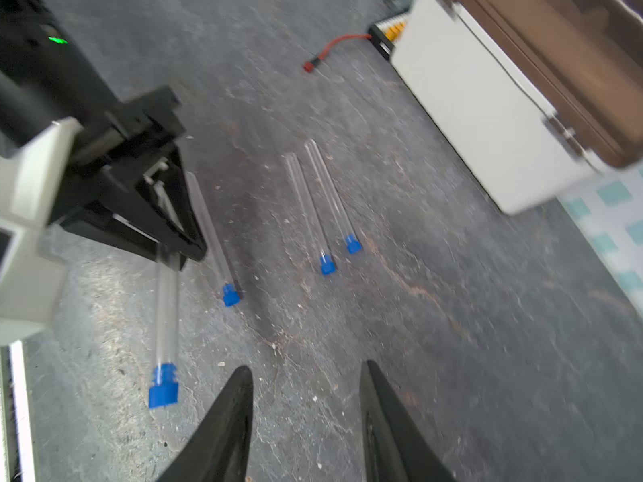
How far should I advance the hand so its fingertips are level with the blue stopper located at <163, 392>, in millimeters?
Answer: 32 mm
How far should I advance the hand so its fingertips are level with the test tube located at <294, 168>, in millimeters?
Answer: 303 mm
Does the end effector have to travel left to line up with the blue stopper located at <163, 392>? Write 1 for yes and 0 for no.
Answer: 1
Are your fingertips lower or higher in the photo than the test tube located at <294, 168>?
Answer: lower
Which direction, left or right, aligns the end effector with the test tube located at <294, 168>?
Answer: left
